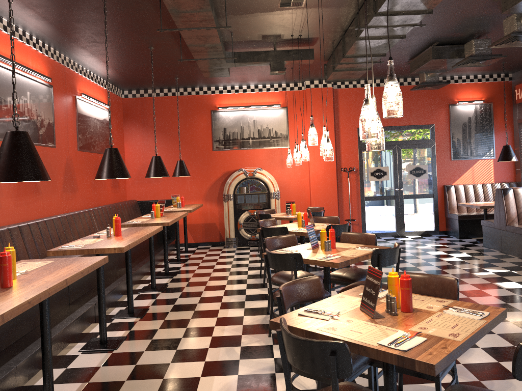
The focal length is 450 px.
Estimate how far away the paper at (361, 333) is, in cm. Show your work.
Endpoints: (316, 329), (398, 330)
Real size ~ 42.4 cm
Size in the image = sqrt((398 - 316)**2 + (330 - 329)**2) = 82 px
Depth = focal length * real size / size in the image = 450 * 42.4 / 82 = 232.7 cm
